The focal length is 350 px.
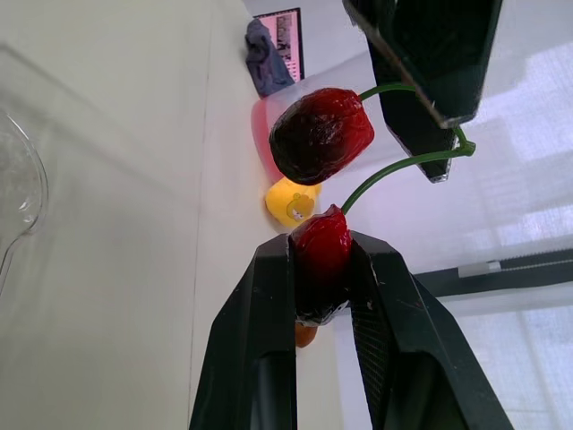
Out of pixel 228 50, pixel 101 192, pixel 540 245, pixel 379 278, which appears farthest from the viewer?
pixel 540 245

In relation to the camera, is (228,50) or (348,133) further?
(228,50)

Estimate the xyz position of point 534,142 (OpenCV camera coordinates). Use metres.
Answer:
(0.544, -0.158, 0.757)

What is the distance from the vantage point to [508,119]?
0.795m

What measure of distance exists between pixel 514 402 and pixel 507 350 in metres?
0.088

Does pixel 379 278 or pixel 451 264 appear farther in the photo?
pixel 451 264

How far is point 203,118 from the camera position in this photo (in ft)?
1.440

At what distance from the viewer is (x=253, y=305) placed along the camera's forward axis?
0.066 meters

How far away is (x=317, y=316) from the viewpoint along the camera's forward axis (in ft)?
0.286

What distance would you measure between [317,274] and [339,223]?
0.54 inches

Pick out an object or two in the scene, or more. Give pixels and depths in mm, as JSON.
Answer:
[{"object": "yellow toy", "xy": [291, 204], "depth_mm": 519}]

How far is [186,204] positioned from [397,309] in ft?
1.082

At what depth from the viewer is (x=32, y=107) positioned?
24.7cm

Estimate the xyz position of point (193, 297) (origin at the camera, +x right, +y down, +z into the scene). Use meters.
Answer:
(-0.089, 0.080, 0.340)

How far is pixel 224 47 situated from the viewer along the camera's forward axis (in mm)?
542

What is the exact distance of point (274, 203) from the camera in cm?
51.9

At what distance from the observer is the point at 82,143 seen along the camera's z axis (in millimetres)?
274

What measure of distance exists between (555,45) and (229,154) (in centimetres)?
83.2
